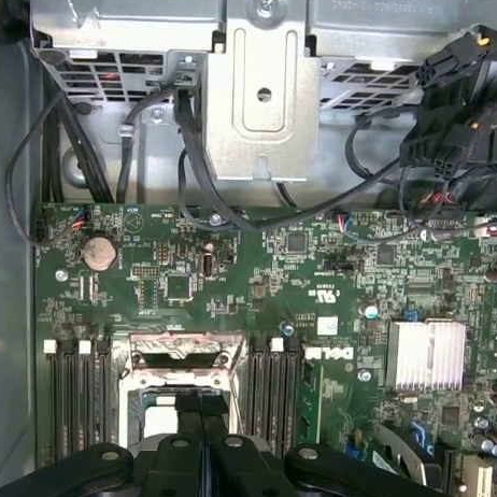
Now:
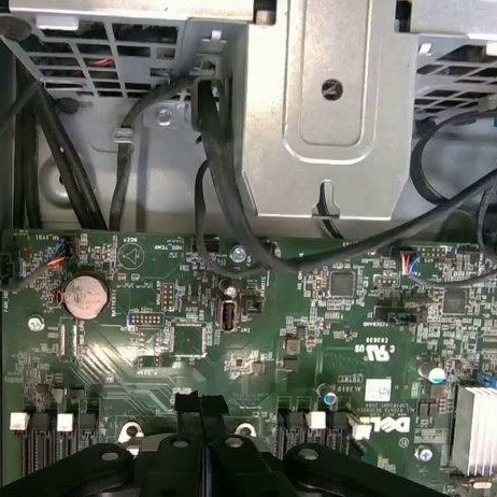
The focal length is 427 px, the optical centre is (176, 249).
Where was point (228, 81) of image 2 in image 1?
[198, 89]
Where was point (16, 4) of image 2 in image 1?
[57, 43]
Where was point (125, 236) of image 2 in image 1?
[128, 207]
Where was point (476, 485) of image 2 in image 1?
[405, 400]
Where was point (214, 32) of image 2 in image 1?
[187, 58]
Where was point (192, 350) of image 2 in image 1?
[181, 295]
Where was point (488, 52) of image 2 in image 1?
[372, 68]
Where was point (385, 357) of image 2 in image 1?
[332, 300]
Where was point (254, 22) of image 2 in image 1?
[212, 51]
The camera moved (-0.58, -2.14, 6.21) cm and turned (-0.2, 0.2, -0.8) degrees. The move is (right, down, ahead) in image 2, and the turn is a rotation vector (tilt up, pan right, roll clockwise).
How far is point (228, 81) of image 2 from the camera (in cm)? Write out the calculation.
In image 1: (198, 89)
Lens distortion: small
Corrected for the turn = (198, 89) rotated by (0.2, -0.2, 0.8) degrees = (199, 88)
Disparity in x = 199 − 228 = -29 px
Pixels from centre = 199 − 176 = 23 px
Depth = (focal length × move right − pixels from centre × move ahead) / disparity = (427 × (-0.58) − 23 × 6.21) / (-29) = (-247.66 − 142.83) / (-29) = -390.49 / (-29) = 13.5 cm
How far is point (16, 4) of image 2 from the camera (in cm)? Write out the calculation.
In image 1: (57, 43)
Lens distortion: small
Corrected for the turn = (57, 43) rotated by (0.2, -0.2, 0.8) degrees = (58, 39)
Disparity in x = 58 − 16 = 42 px
Pixels from centre = 58 − 176 = -118 px
Depth = (focal length × move right − pixels from centre × move ahead) / disparity = (427 × (-0.58) − (-118) × 6.21) / 42 = (-247.66 − (-732.78)) / 42 = 485.12 / 42 = 11.6 cm
